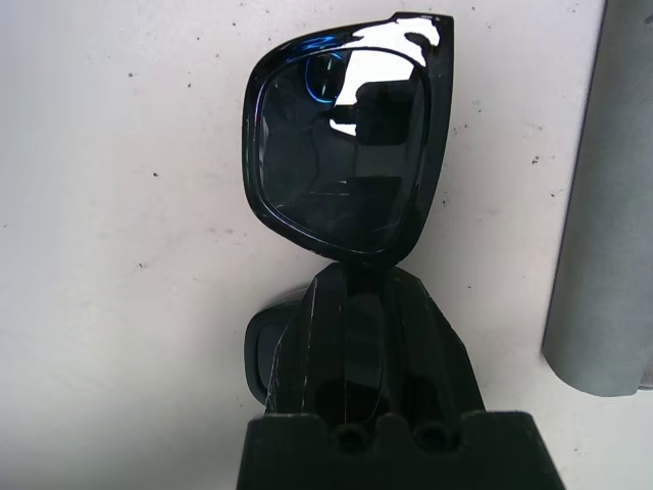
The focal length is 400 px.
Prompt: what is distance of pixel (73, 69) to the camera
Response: 10.9cm

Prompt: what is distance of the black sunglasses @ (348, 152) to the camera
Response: 11.1cm

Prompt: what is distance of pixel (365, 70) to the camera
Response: 10.2cm

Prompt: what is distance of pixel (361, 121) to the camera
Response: 10.8cm

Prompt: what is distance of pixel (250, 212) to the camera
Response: 13.0cm

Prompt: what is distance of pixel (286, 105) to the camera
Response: 10.9cm

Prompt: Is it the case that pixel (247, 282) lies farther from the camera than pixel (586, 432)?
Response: nope

